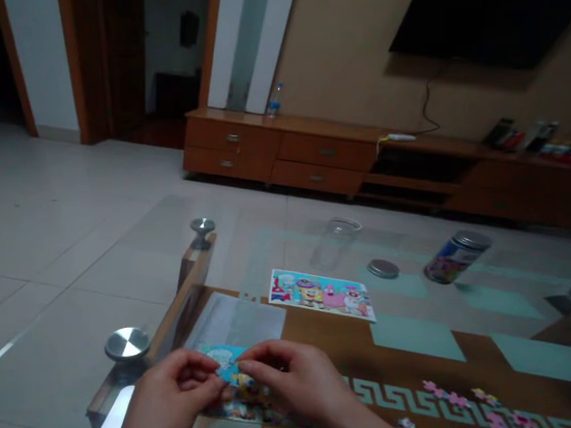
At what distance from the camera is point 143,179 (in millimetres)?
1732

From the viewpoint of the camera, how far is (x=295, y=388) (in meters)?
0.25

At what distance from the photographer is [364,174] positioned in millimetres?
1864

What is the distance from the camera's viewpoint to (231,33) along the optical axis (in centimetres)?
171.0

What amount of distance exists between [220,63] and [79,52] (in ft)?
2.81

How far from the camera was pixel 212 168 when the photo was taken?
168.2 centimetres

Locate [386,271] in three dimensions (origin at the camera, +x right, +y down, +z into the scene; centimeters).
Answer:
(18.0, 14.4, 62.1)

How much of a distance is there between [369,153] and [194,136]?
893 mm

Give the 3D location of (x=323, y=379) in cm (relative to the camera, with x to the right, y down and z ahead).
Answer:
(3.1, 17.9, 25.2)

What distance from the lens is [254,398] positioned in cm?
30.6

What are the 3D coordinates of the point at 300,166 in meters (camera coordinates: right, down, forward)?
(0.063, -0.319, 1.786)

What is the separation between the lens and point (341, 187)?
188.4 centimetres

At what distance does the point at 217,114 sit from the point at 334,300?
1638 mm

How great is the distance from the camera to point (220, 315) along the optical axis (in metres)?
0.74

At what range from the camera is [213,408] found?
0.28 metres
